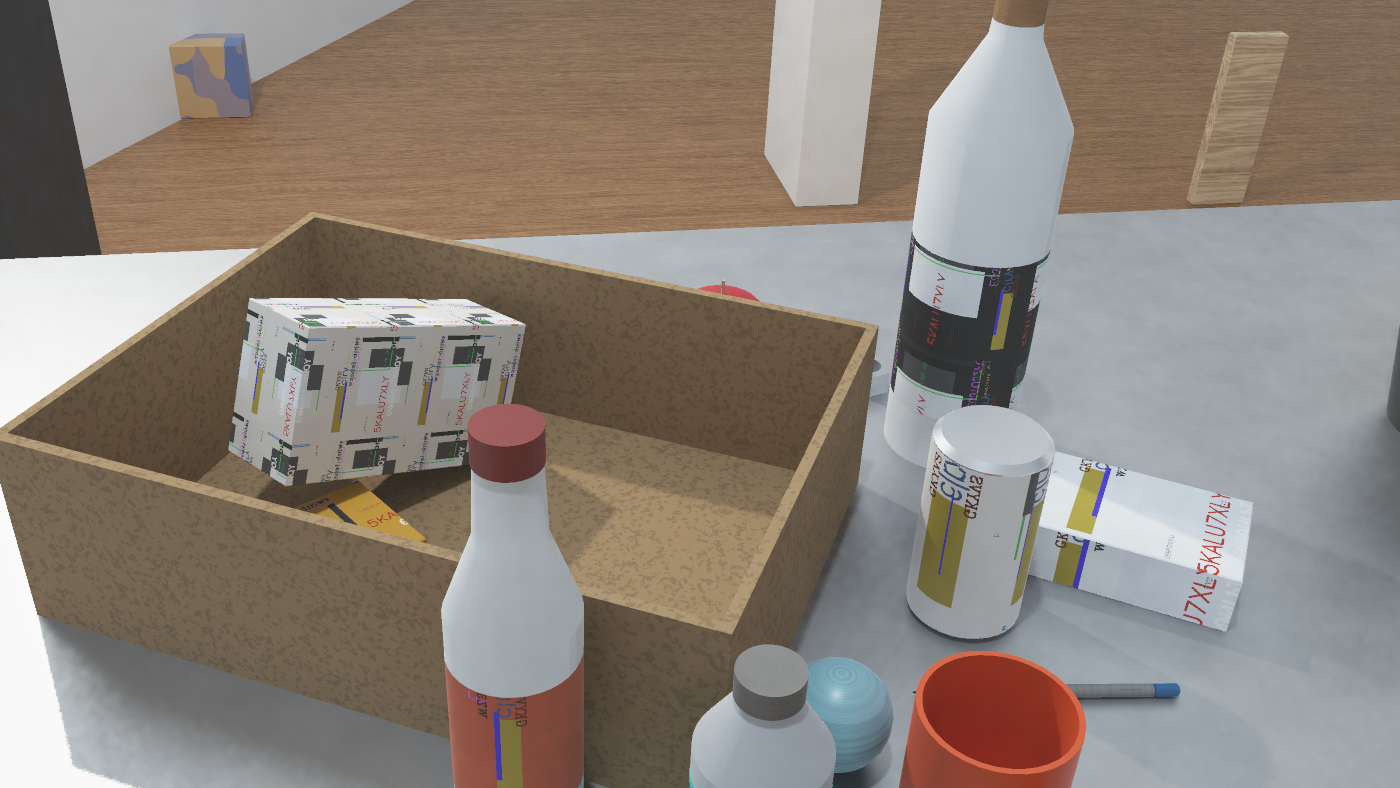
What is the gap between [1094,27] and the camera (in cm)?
493.5

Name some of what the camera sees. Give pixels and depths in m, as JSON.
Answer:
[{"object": "box", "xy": [1142, 540], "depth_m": 0.798}, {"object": "ball", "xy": [851, 709], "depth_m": 0.655}]

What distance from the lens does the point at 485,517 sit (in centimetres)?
53.3

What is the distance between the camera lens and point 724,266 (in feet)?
3.805

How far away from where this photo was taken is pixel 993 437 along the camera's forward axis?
732mm

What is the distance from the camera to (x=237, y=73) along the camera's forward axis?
3744 millimetres

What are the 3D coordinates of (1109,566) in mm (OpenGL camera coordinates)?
(242, -102, -801)

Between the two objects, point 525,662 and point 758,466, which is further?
point 758,466

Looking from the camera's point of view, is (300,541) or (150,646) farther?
(150,646)

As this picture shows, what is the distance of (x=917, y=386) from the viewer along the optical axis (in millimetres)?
894

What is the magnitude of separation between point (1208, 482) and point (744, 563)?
13.23 inches

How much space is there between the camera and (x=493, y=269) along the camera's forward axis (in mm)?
902

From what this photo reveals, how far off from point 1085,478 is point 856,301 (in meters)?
0.318

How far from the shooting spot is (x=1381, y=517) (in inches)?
35.22

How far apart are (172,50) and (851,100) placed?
184.6 centimetres

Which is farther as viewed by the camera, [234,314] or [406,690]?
[234,314]

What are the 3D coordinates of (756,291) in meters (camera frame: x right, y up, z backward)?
(0.047, 0.085, -1.124)

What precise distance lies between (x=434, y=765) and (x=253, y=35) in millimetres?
3747
